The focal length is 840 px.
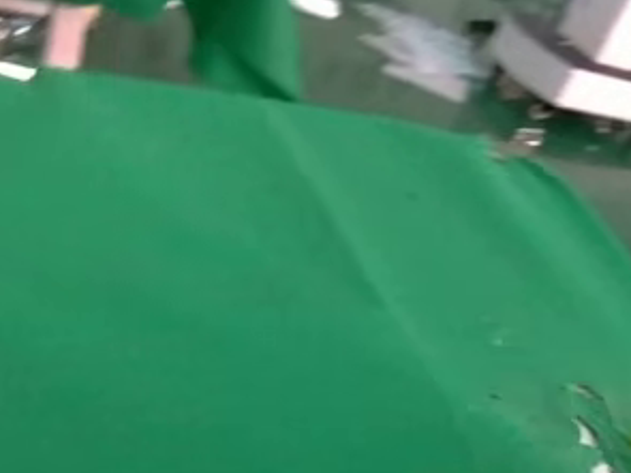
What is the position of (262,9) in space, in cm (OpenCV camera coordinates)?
(-9.0, -39.0, 148.2)

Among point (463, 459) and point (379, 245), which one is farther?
point (379, 245)

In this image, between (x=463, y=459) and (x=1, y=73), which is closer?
(x=463, y=459)

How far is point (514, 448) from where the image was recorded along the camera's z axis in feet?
1.561

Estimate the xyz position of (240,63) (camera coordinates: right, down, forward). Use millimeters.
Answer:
(-132, -310, 1539)

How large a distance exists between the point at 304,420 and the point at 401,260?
0.189 metres

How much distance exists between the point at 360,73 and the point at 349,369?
2.540 m

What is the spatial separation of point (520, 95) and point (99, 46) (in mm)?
1687

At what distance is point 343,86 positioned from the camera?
9.221ft

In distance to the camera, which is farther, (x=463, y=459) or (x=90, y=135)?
(x=90, y=135)

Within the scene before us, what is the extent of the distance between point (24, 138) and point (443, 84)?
2.658m

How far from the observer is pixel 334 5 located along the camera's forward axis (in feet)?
11.124

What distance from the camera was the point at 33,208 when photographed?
509mm

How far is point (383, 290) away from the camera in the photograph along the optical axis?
1.843 ft

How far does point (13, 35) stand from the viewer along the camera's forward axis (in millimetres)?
2150

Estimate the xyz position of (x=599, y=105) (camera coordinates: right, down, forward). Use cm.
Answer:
(100.7, -46.1, 292.7)

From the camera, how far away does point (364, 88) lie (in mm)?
2853

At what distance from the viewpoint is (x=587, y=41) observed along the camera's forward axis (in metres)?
2.882

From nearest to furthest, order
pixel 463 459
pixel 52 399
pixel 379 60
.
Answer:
pixel 52 399, pixel 463 459, pixel 379 60

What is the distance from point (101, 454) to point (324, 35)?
284.2 centimetres

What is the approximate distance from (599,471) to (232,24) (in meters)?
1.205

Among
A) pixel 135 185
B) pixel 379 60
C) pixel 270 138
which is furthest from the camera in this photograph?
pixel 379 60

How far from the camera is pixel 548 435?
49.5cm
